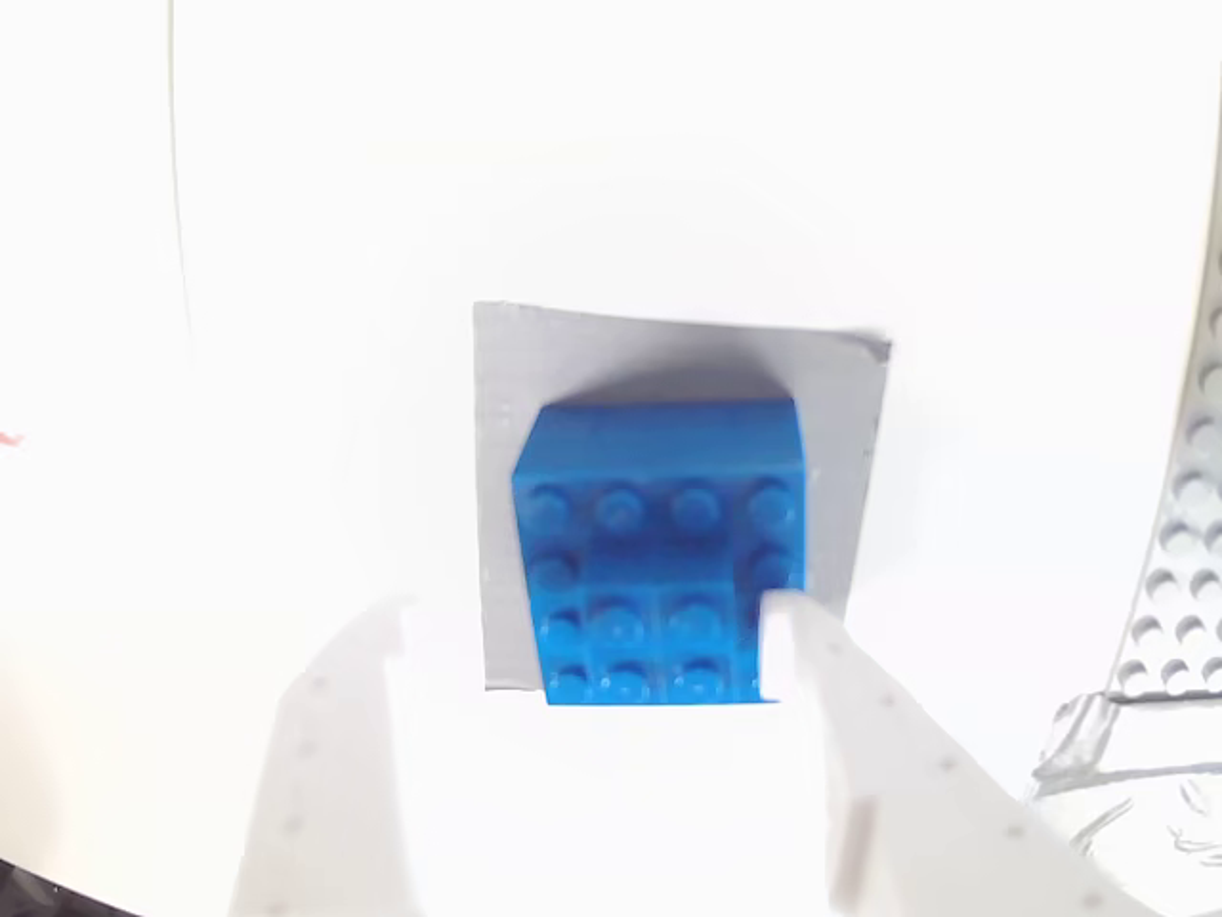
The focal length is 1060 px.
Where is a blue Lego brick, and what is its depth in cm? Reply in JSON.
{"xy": [659, 511], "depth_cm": 11.5}
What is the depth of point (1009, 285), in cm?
12.1
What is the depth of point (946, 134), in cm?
11.4
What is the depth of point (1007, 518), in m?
0.133
